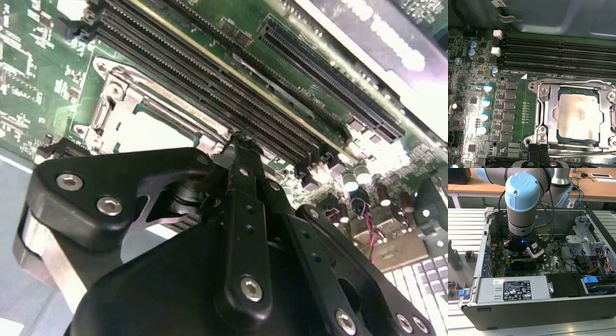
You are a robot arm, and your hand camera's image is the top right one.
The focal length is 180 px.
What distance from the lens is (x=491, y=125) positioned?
0.180 m

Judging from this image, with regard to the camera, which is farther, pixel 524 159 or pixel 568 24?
pixel 568 24

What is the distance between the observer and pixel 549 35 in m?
0.208

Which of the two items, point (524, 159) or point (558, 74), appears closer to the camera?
point (524, 159)

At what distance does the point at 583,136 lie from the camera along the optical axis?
0.175 metres

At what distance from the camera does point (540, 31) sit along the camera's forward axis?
0.689 feet

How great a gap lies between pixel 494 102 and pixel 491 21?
86 mm

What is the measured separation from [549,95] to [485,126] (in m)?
0.070

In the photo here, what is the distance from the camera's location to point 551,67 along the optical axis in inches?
7.74

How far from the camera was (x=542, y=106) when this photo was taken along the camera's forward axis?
0.599ft

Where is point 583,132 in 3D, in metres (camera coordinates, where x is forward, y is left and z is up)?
(0.176, -0.049, -0.046)

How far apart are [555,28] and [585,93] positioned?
0.259 ft

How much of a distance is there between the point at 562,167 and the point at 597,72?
12.0 centimetres

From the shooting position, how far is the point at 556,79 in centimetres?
19.5

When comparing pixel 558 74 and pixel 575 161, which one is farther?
pixel 558 74

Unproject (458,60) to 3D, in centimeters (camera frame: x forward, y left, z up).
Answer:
(19.2, 7.8, 2.5)

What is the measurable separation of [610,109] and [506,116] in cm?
10.4

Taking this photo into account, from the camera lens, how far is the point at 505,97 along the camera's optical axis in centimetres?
18.2

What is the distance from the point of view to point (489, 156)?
172mm

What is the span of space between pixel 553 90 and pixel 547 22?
2.93 inches

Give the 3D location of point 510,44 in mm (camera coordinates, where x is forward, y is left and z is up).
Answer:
(200, 24, 44)
